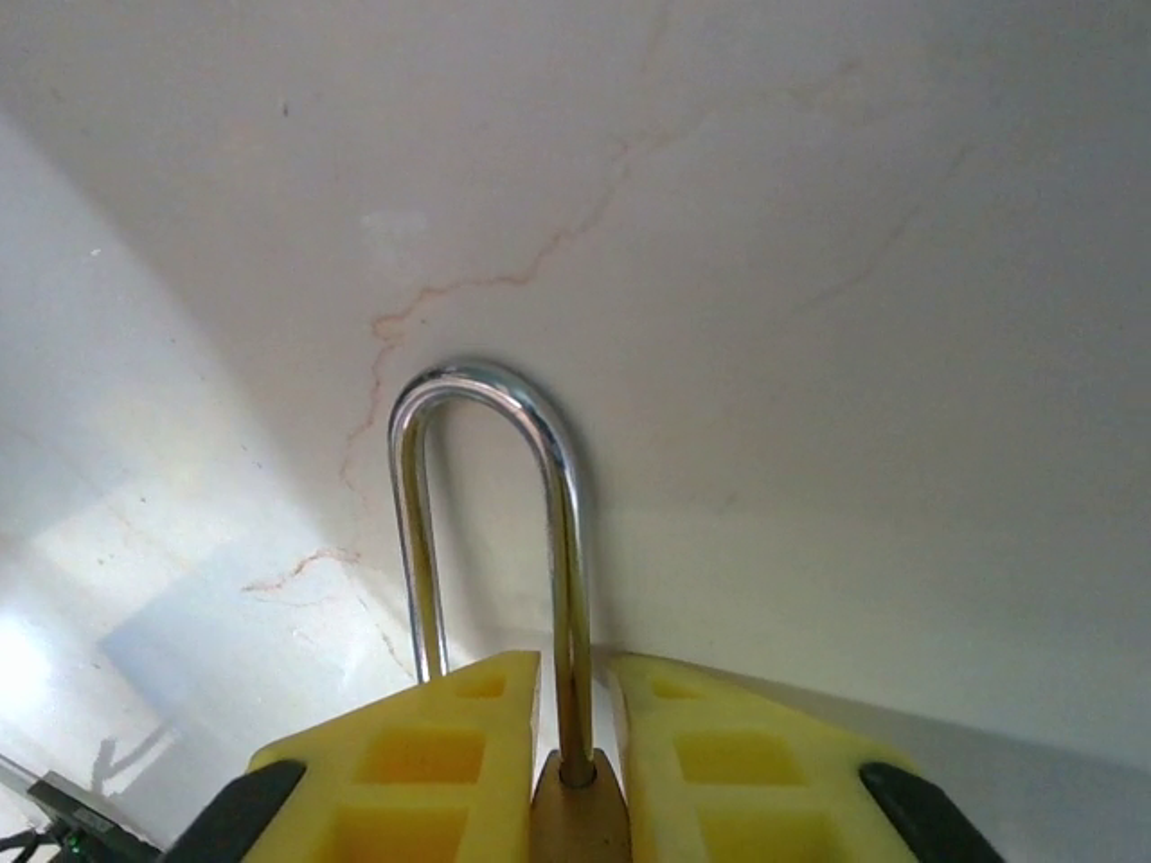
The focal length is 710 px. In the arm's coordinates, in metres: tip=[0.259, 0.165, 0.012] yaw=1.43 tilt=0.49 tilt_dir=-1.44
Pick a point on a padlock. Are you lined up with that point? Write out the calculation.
Padlock: pixel (571, 612)
Spot straight below the gripper: (582, 684)
Error right in the image ~ 0.000 m
Error up in the image ~ 0.016 m
Image right, in the arm's axes = (cos(yaw), sin(yaw)) = (cos(1.43), sin(1.43)) = (0.140, 0.990)
Image up, in the arm's axes = (-sin(yaw), cos(yaw)) = (-0.990, 0.140)
Move = error right * image right + error up * image up = 0.000 * (0.140, 0.990) + 0.016 * (-0.990, 0.140) = (-0.016, 0.002) m
Target = tip + move = (0.259, 0.165) + (-0.016, 0.002) = (0.243, 0.167) m
Distance to move = sqrt((-0.016)**2 + 0.002**2) = 0.016 m
Lined up (within 0.02 m)? 0.016 < 0.02, so yes
